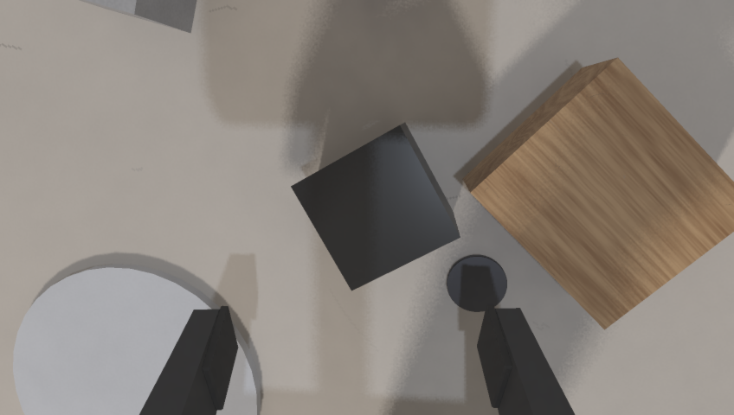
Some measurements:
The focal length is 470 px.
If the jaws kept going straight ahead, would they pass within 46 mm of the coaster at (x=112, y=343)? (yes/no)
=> No
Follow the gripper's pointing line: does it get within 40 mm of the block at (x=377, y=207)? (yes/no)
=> Yes
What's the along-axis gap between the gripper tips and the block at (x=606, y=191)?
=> Around 16 mm
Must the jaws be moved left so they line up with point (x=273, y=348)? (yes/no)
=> Yes
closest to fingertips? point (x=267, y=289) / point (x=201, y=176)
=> Point (x=267, y=289)
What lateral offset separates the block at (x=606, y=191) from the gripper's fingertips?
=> 65 mm right
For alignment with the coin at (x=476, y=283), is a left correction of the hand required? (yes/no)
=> No
